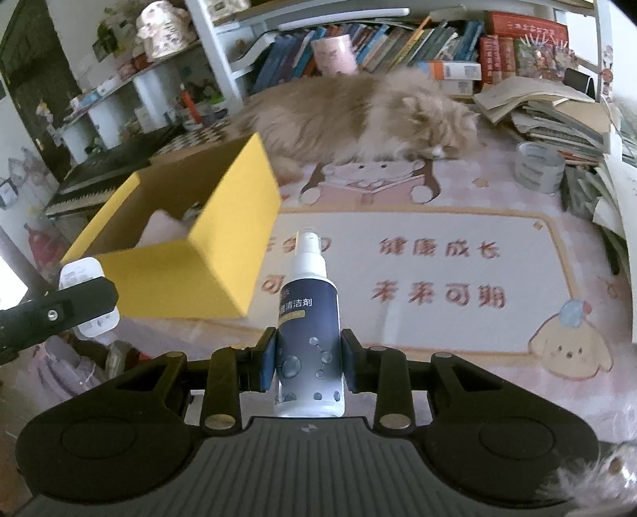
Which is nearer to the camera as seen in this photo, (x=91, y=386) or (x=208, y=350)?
(x=208, y=350)

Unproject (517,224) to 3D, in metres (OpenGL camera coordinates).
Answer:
(0.246, 0.043, -0.307)

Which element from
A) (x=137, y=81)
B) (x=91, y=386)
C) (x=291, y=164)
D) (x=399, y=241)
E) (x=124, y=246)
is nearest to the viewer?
(x=399, y=241)

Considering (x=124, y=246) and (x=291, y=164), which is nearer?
(x=124, y=246)

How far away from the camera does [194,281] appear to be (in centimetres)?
26.2

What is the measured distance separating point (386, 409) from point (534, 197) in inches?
16.29

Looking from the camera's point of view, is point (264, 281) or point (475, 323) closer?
point (475, 323)

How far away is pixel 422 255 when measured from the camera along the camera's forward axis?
1.021 feet

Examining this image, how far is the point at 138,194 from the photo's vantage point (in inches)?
16.82

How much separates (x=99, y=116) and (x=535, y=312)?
5.093 ft

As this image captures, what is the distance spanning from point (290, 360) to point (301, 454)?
6.9 centimetres

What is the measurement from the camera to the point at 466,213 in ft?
1.121

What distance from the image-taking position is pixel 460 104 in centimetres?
39.4

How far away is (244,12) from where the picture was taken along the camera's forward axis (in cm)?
51.0

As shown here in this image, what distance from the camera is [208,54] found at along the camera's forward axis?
597 mm

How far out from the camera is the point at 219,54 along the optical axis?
0.596m

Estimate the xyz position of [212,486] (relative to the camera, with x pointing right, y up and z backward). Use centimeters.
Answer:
(-1.7, -3.7, -3.5)

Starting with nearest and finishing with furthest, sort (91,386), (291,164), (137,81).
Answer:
(291,164) → (137,81) → (91,386)

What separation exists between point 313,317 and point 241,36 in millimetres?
941

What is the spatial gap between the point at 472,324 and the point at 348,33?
682 millimetres

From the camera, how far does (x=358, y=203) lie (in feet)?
1.315

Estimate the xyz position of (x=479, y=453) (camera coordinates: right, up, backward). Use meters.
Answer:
(0.031, -0.036, -0.041)

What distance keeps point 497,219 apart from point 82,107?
153.8 cm
